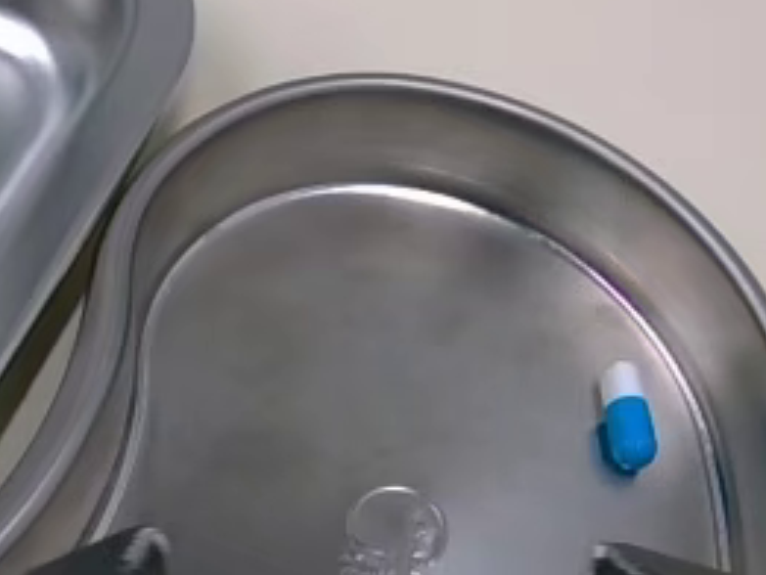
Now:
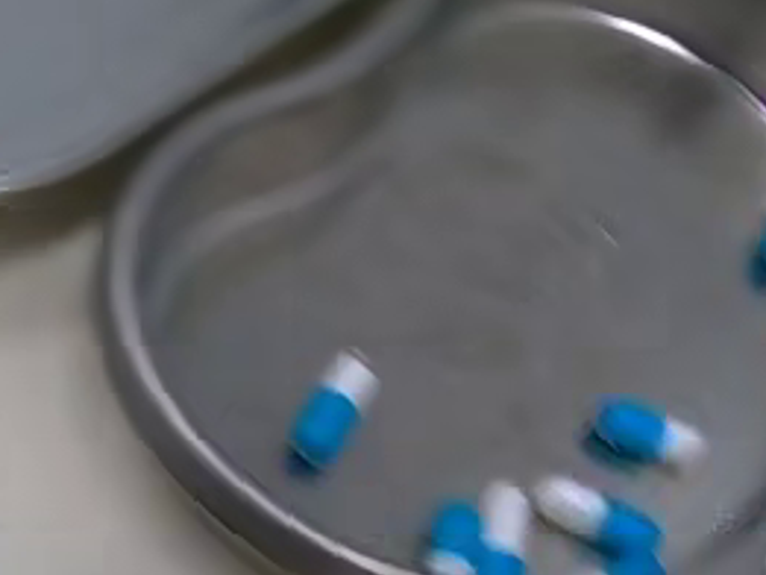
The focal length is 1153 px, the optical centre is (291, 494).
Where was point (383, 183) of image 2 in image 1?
[143, 532]
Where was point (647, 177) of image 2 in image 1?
[448, 387]
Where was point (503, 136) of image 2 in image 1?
[267, 400]
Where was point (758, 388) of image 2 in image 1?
out of view
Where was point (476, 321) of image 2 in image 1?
out of view
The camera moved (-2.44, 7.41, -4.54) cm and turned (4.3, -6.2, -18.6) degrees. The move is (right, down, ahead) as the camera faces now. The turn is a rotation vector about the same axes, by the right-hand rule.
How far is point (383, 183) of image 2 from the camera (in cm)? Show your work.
Same point in image 1: (143, 532)
Lens distortion: small
With the camera's turn undone = (143, 532) rotated by (-4.3, 6.2, 18.6) degrees = (248, 588)
Parallax in y = 588 - 183 = 405 px
Pixels from centre = 588 - 494 = 94 px
Depth = (focal length · move down - pixels from centre · move ahead) / parallax = (1153 · 7.41 - 94 · (-4.54)) / 405 = (8543.73 - (-426.76)) / 405 = 8970.49 / 405 = 22.1 cm
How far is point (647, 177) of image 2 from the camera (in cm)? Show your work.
Same point in image 1: (448, 387)
Lens distortion: small
With the camera's turn undone = (448, 387) rotated by (-4.3, 6.2, 18.6) degrees = (587, 548)
Parallax in y = 548 - 177 = 371 px
Pixels from centre = 548 - 494 = 54 px
Depth = (focal length · move down - pixels from centre · move ahead) / parallax = (1153 · 7.41 - 54 · (-4.54)) / 371 = (8543.73 - (-245.16)) / 371 = 8788.89 / 371 = 23.7 cm
